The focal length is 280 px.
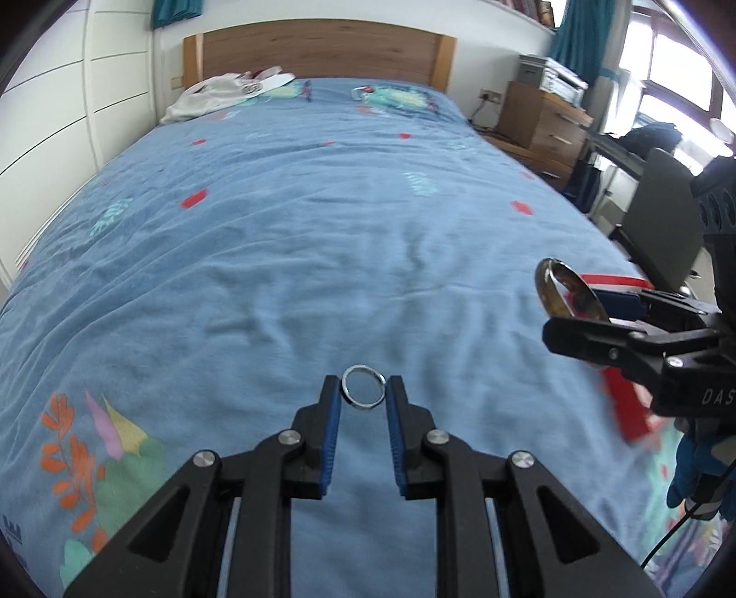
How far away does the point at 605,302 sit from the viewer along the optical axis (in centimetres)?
14.0

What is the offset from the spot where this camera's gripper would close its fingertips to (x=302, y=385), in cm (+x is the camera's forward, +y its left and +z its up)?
(5.9, 4.3, -1.8)

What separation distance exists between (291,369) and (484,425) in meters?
0.146

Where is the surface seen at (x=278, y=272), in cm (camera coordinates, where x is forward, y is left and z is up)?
(24.9, 7.9, 3.4)

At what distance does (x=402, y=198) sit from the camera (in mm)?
374

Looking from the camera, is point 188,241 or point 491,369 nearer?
point 491,369

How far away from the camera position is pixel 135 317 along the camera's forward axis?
0.196 m

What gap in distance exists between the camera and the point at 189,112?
790 millimetres

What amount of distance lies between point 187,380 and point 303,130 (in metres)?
0.648

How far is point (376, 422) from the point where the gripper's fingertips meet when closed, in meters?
0.066

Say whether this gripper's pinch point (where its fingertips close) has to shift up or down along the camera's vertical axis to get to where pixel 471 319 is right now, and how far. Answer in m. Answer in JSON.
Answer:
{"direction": "up", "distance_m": 0.027}

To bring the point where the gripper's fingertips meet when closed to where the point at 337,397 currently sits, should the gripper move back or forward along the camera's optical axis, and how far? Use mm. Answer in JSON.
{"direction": "back", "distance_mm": 25}

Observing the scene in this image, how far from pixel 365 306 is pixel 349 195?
191 mm

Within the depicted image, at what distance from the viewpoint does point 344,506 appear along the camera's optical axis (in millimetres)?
143

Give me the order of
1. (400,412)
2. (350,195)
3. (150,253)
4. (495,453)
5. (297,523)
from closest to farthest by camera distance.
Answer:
(400,412)
(297,523)
(495,453)
(150,253)
(350,195)

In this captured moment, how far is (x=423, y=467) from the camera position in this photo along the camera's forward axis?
0.071 metres

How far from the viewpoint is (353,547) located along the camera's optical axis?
0.125 metres

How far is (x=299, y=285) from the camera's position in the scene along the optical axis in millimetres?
242

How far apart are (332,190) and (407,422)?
0.342 meters

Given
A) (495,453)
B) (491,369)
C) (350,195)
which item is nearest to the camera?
(495,453)

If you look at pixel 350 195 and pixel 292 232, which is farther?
pixel 350 195

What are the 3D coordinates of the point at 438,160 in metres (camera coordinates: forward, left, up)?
(0.534, -0.159, 0.321)

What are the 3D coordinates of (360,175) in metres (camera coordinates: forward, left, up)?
(0.412, 0.005, 0.213)

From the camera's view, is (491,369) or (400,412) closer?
(400,412)

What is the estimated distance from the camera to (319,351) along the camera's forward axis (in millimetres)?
207

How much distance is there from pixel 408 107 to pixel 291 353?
3.959 feet

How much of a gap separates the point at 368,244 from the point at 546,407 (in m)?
0.231
